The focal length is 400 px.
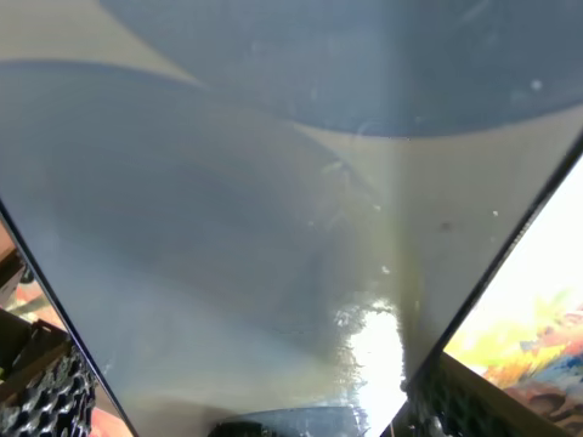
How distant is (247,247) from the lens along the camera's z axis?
0.217 ft

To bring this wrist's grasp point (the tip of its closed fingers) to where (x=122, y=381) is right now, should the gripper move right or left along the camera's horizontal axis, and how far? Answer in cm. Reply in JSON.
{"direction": "left", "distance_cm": 3.1}

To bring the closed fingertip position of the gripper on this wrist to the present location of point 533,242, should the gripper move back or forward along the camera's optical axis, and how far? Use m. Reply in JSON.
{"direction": "forward", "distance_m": 0.925}

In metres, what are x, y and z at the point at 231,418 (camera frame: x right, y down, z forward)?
(-0.016, 0.054, 0.104)

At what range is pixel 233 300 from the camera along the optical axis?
7.4 cm

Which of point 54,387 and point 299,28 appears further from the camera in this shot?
point 54,387

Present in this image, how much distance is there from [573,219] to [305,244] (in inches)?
44.09

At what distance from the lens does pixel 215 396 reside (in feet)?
0.319

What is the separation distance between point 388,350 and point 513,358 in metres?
1.338

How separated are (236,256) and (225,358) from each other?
0.104ft

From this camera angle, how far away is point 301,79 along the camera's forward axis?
50mm

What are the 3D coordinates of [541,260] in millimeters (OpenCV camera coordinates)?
(625, 106, 1046)

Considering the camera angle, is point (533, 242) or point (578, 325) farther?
point (578, 325)

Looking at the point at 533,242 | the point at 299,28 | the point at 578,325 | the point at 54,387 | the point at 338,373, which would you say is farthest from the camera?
the point at 578,325

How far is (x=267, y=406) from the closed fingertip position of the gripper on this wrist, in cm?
1.6

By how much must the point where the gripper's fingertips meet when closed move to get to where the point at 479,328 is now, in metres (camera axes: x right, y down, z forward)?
(0.544, 0.282, 1.083)

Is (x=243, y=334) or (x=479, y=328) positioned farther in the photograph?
(x=479, y=328)

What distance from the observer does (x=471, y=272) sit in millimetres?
70

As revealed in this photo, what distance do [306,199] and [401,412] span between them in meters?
0.069

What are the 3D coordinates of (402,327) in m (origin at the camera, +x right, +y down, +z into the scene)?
(0.021, 0.021, 0.079)

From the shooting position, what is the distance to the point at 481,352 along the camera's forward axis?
1213mm

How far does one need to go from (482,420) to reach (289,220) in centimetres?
5.0

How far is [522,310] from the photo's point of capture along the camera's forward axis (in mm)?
1130

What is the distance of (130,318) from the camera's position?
3.01 inches

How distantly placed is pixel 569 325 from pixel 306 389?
1.300 meters

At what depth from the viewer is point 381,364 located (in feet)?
0.286

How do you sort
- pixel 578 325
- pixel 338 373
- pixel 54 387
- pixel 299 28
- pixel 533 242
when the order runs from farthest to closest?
pixel 578 325 → pixel 533 242 → pixel 338 373 → pixel 54 387 → pixel 299 28
